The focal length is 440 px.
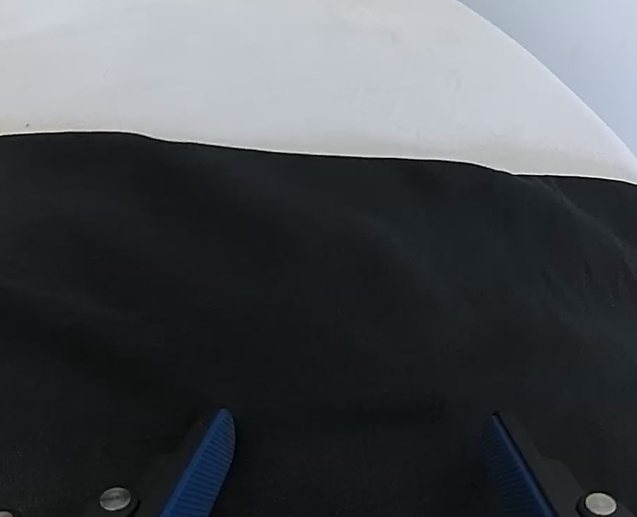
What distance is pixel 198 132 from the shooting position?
0.204 meters

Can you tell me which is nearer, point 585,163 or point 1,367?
point 1,367

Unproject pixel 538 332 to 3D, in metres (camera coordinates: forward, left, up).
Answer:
(0.159, -0.088, -0.029)

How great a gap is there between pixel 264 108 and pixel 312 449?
7.04 inches

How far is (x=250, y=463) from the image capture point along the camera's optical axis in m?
0.110

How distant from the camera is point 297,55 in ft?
0.940

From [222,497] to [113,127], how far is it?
17.5 cm

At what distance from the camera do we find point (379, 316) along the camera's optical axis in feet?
0.484

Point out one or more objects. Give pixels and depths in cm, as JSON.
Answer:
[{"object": "white bed", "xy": [215, 44], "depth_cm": 27.4}, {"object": "black pants", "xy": [286, 292], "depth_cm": 14.6}]

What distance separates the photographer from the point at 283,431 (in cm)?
11.8

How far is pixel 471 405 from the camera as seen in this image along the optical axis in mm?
133

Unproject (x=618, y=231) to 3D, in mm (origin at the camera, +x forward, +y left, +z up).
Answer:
(215, -174, 20)

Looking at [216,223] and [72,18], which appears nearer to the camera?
[216,223]

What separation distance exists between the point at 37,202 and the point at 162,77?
11.8cm

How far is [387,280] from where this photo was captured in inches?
6.19

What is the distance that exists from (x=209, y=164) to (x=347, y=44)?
0.682ft

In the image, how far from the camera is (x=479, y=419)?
13.0cm

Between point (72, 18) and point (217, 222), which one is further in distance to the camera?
point (72, 18)
